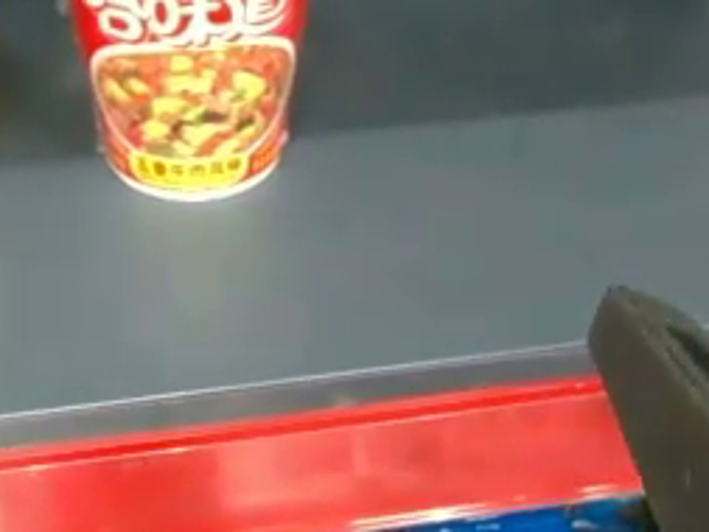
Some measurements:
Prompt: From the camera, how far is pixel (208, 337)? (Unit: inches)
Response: 10.8 inches

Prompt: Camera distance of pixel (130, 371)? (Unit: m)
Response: 0.261 metres

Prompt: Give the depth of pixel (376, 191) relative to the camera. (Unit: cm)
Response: 33.9 centimetres

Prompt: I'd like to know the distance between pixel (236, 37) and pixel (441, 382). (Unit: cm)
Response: 11.9 centimetres

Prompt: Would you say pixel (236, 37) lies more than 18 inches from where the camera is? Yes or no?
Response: no

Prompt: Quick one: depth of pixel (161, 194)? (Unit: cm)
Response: 32.2 centimetres

